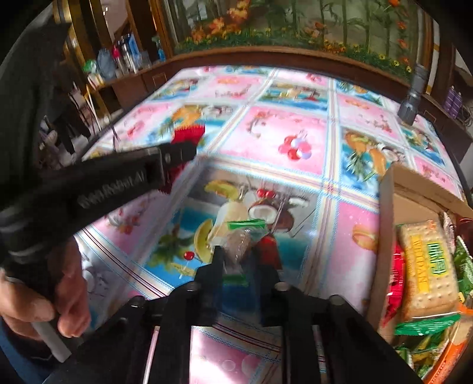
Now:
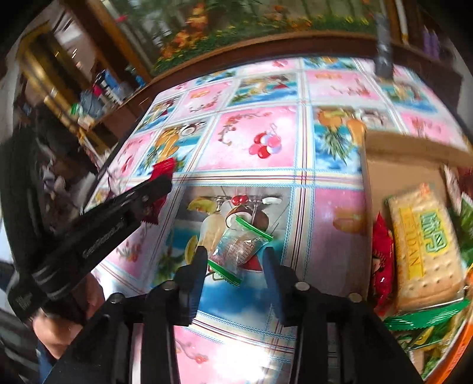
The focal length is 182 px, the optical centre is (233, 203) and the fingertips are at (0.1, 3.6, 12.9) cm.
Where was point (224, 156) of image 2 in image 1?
[251, 146]
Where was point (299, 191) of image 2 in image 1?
[325, 199]
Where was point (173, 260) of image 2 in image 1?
[179, 242]
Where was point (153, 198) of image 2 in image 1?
[174, 162]
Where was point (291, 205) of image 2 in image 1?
[317, 211]
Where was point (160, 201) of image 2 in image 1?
[177, 169]
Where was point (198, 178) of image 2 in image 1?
[221, 161]
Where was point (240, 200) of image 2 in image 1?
[266, 194]
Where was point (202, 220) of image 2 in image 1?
[221, 205]
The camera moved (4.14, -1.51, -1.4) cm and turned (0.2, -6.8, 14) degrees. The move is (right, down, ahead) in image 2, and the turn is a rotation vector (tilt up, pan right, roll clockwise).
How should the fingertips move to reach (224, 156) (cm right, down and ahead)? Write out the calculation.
Match in image 1: (251, 146)
Lens distortion: small
Corrected for the turn = (251, 146) rotated by (-0.2, 6.8, -14) degrees = (258, 141)
Parallax in x = 258 - 224 = 34 px
Pixels from centre = 258 - 233 = 25 px
Depth = (focal length · move right - pixels from centre · move ahead) / parallax = (182 · 4.14 - 25 · (-1.4)) / 34 = (753.48 - (-35)) / 34 = 788.48 / 34 = 23.2 cm
Right of the camera ≈ -1.2 cm
Down from the camera ≈ -6.2 cm
From the fingertips = (right, down, depth) - fingertips = (-1.2, -6.2, 23.2) - (0.1, 3.6, 12.9) = (-1.3, -9.8, 10.3) cm
Between the fingers? no
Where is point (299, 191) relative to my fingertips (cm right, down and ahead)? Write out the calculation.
Match in image 1: (325, 199)
Lens distortion: too large to triangulate
Depth by eye ≈ 16.2 cm
Right of the camera ≈ 6.1 cm
Down from the camera ≈ -1.2 cm
From the fingertips = (right, down, depth) - fingertips = (6.1, -1.2, 16.2) - (0.1, 3.6, 12.9) = (6.0, -4.8, 3.3) cm
Between the fingers? no
